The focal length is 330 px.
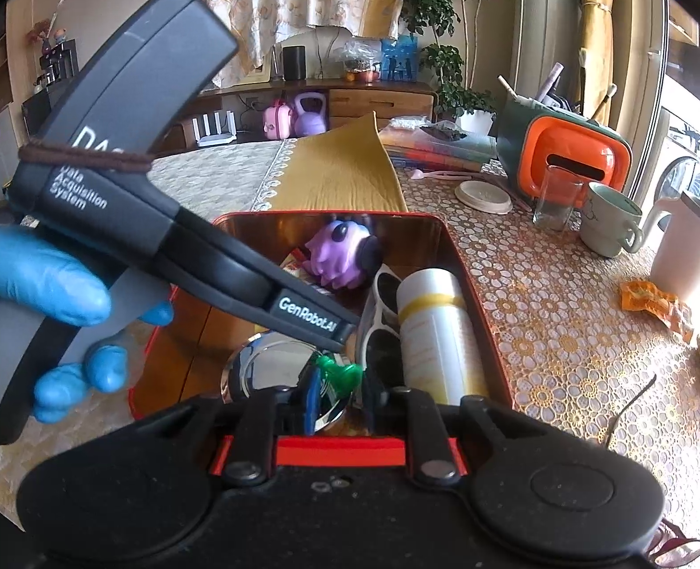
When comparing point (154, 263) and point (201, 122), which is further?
point (201, 122)

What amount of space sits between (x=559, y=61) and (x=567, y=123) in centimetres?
127.2

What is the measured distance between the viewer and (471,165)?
0.471 metres

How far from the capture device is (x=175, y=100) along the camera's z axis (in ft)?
0.233

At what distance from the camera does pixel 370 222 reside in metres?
0.257

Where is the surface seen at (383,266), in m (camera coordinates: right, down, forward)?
(0.026, -0.014, 0.256)

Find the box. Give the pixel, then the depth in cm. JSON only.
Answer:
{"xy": [464, 279], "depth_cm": 20.2}

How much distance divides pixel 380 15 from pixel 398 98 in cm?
50.5

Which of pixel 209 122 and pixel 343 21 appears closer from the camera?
pixel 343 21

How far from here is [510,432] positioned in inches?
2.75

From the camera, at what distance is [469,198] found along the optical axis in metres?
0.412

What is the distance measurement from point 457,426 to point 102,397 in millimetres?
241

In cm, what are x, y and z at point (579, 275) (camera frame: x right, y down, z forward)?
(26.0, -1.3, 30.9)

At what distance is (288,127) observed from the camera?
1582 mm

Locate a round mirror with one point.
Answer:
(269,363)

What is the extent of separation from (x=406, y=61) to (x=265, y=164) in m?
1.502

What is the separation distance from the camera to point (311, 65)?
5.277 feet

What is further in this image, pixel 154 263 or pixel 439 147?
pixel 439 147

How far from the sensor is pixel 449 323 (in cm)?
17.4
